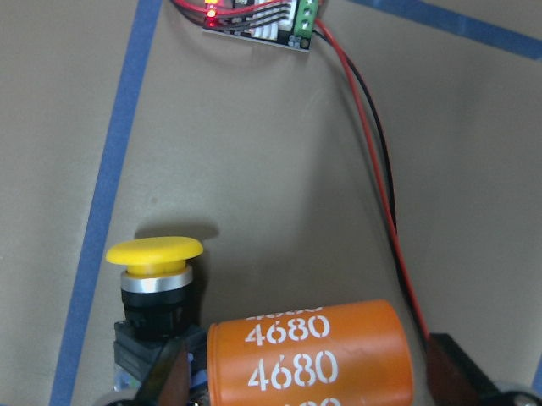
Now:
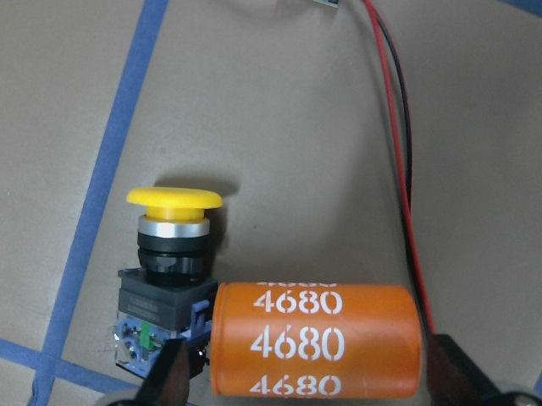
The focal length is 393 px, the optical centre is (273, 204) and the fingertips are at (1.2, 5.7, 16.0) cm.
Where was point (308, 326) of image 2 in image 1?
[300, 353]
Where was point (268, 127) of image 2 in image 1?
[254, 168]
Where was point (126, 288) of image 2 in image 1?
[119, 342]
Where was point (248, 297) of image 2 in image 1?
[239, 334]
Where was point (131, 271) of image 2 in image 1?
[125, 324]
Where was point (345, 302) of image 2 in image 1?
[332, 324]
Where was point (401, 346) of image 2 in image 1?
[391, 359]
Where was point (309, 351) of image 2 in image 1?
[305, 377]
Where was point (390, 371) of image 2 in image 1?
[385, 385]
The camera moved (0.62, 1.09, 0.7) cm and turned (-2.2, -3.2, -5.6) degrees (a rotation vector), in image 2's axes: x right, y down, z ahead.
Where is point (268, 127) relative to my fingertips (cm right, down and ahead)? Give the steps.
In image 1: (254, 168)
Lens distortion: small
Corrected for the turn = (254, 168) rotated by (2.2, 3.2, 5.6) degrees = (280, 152)
Disparity in y = 152 - 127 = 25 px
Pixels from centre = 152 - 204 = -52 px
Depth = (focal length * move down - pixels from centre * move ahead) / disparity = (393 * 1.09 - (-52) * 0.7) / 25 = (428.37 - (-36.4)) / 25 = 464.77 / 25 = 18.6 cm
Right of the camera = (x - centre x) * depth / focal length = (268 - 273) * 18.6 / 393 = -0.2 cm
Down from the camera = (y - centre y) * depth / focal length = (127 - 204) * 18.6 / 393 = -3.6 cm
From the fingertips = (right, down, depth) - fingertips = (-0.2, -3.6, 18.6) - (1.2, 5.7, 16.0) = (-1.4, -9.3, 2.6) cm
Between the fingers? no
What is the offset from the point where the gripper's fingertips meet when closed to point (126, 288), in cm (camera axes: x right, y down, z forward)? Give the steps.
In image 1: (119, 342)
Lens distortion: small
Corrected for the turn = (119, 342) rotated by (2.2, 3.2, 5.6) degrees = (134, 309)
Disparity in y = 309 - 288 = 21 px
Pixels from centre = 309 - 204 = 105 px
Depth = (focal length * move down - pixels from centre * move ahead) / disparity = (393 * 1.09 - 105 * 0.7) / 21 = (428.37 - 73.5) / 21 = 354.87 / 21 = 16.9 cm
Right of the camera = (x - centre x) * depth / focal length = (126 - 273) * 16.9 / 393 = -6.3 cm
Down from the camera = (y - centre y) * depth / focal length = (288 - 204) * 16.9 / 393 = 3.6 cm
From the fingertips = (right, down, depth) - fingertips = (-6.3, 3.6, 16.9) - (1.2, 5.7, 16.0) = (-7.5, -2.1, 0.9) cm
Between the fingers? no
